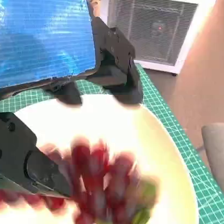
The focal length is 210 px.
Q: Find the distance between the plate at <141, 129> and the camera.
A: Around 31.4 cm
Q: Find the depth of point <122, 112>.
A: Around 32.9 cm
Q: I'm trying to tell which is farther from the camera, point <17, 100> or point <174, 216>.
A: Point <17, 100>
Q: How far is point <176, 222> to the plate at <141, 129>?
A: Around 12.7 cm
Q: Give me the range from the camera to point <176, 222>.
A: Around 23.2 cm
